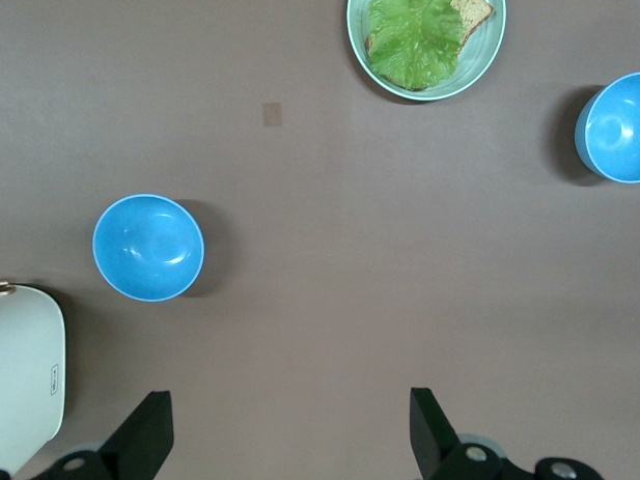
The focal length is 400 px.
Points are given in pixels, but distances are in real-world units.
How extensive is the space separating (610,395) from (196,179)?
692 mm

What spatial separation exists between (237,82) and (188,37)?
79 millimetres

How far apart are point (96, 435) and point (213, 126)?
0.479m

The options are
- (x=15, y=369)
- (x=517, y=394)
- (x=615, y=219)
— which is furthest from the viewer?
(x=517, y=394)

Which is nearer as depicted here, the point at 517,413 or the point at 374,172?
the point at 374,172

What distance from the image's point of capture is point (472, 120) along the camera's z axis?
0.536 m

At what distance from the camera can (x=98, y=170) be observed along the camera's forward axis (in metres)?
0.523

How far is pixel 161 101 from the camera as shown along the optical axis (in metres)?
0.513

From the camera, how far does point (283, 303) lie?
56.3cm

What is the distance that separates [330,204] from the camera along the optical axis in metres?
0.544

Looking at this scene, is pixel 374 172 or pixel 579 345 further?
pixel 579 345

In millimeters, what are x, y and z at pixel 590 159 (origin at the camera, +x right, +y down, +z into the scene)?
(339, -101, 501)

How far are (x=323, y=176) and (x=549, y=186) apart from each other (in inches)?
12.35

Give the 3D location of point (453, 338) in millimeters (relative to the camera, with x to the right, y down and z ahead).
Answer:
(195, 144, 583)

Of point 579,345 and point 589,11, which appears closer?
point 589,11

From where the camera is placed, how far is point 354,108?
20.70 inches

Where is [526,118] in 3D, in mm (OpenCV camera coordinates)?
(277, -163, 539)

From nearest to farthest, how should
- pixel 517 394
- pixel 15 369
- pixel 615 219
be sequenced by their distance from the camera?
1. pixel 15 369
2. pixel 615 219
3. pixel 517 394

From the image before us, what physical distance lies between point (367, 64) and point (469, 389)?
0.481 meters

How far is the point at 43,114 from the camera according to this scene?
0.509 meters

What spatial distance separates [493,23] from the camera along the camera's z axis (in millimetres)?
506

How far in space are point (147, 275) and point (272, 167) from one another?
217mm

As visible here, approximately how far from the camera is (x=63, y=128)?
20.18 inches
